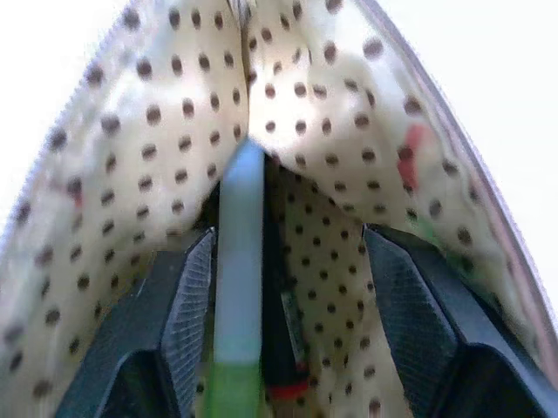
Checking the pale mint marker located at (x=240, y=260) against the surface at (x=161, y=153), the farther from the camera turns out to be the pale mint marker located at (x=240, y=260).
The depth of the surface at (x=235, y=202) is 11.4cm.
